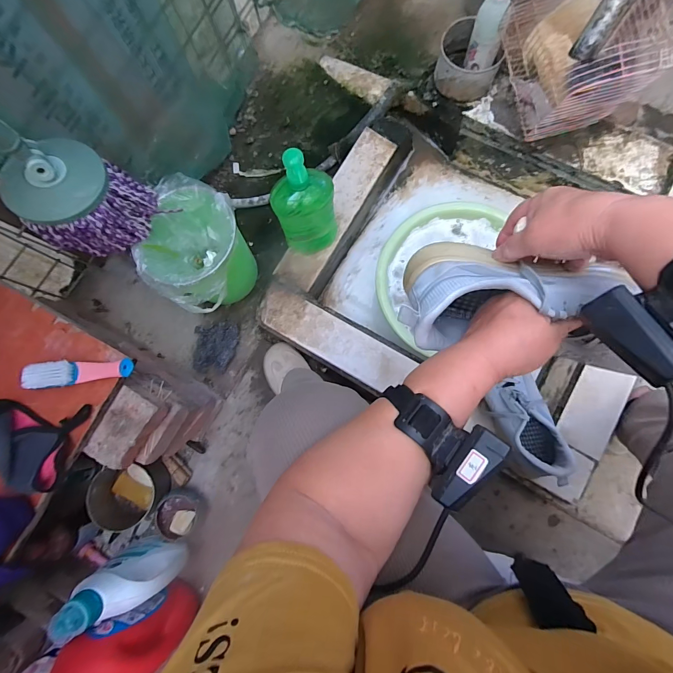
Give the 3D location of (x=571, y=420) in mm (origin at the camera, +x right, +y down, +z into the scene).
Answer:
(451, 161, 660)

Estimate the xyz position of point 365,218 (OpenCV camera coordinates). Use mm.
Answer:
(74, -299, 875)

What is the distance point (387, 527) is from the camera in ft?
0.89

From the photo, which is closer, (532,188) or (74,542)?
(74,542)

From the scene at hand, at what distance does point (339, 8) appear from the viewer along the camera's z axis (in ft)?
3.20

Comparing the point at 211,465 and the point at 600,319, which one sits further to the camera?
the point at 211,465

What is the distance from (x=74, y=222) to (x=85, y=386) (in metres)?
0.27

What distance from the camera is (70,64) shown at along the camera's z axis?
0.60m

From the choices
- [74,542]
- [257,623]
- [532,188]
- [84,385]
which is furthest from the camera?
[532,188]

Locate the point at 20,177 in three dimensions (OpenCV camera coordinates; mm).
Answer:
(-486, -244, 528)

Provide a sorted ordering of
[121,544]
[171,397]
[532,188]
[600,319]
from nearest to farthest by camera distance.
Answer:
[600,319] < [171,397] < [121,544] < [532,188]

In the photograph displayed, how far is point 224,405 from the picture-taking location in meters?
0.81

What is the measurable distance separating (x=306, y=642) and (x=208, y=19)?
1114 mm

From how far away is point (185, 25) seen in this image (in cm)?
74.5

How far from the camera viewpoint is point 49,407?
51.1 cm

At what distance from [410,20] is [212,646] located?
1348 millimetres

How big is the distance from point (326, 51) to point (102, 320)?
3.086 ft

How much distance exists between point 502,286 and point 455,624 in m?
0.25

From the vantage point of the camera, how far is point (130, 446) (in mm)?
528

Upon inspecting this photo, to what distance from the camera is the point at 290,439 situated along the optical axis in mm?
338

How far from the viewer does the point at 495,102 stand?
79.9cm

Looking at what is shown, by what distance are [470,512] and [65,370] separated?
79.1 centimetres
